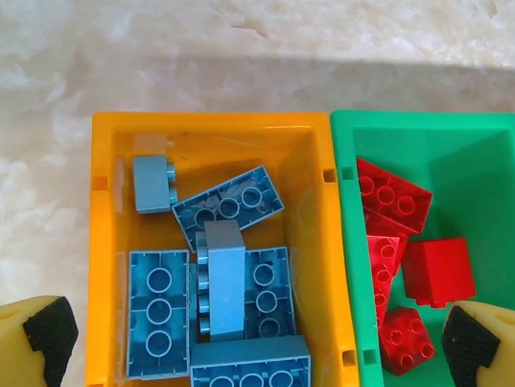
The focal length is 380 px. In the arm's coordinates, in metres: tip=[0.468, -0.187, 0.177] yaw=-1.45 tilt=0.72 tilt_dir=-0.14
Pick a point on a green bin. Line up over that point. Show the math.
Green bin: pixel (477, 167)
Spot straight below the gripper: (209, 293)
Error right in the picture ≈ 0.171 m
Error up in the picture ≈ 0.079 m
Picture right, in the arm's axes = (cos(yaw), sin(yaw)) = (cos(-1.45), sin(-1.45)) = (0.121, -0.993)
Picture up, in the arm's axes = (-sin(yaw), cos(yaw)) = (0.993, 0.121)
Move = error right * picture right + error up * picture up = 0.171 * (0.121, -0.993) + 0.079 * (0.993, 0.121) = (0.099, -0.160) m
New position = tip + move = (0.468, -0.187) + (0.099, -0.160) = (0.567, -0.347) m
Length of the move = sqrt(0.099^2 + (-0.160)^2) = 0.188 m
Lined up before the move (within 0.02 m)? 0.188 >= 0.02, so no
